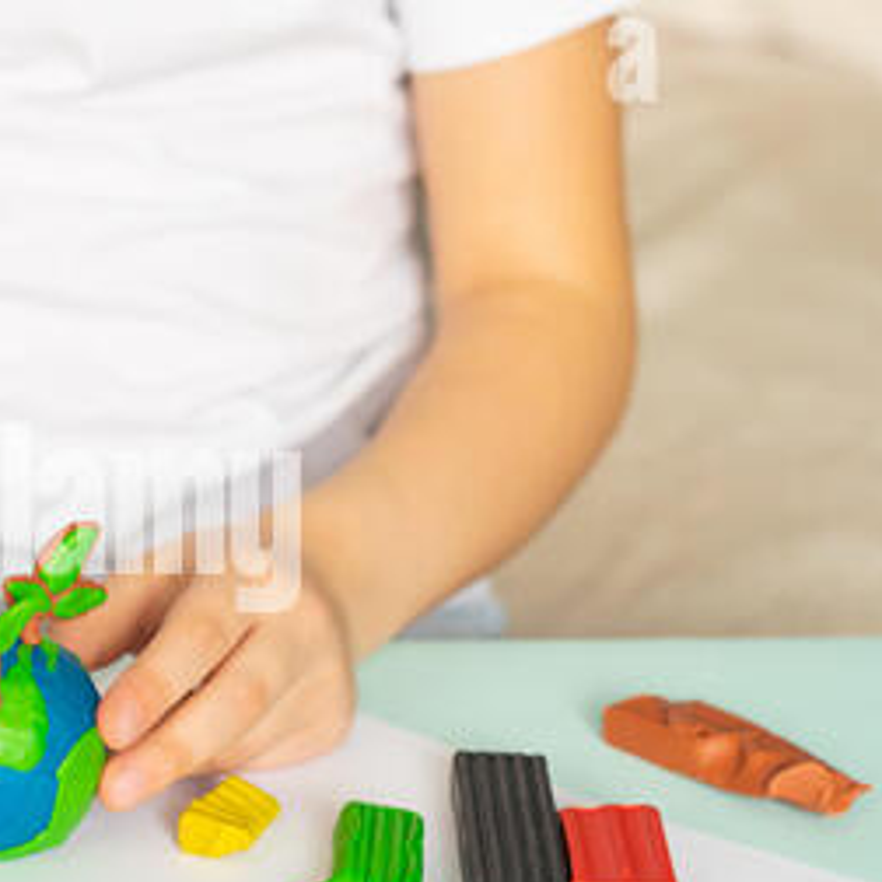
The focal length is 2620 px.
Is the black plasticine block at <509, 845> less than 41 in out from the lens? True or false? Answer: true
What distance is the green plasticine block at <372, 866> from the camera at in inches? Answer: roughly 23.4 in
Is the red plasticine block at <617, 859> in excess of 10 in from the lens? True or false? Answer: true
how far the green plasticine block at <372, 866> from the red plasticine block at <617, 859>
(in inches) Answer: roughly 2.2 in
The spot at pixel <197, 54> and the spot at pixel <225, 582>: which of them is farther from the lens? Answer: the spot at pixel <197, 54>
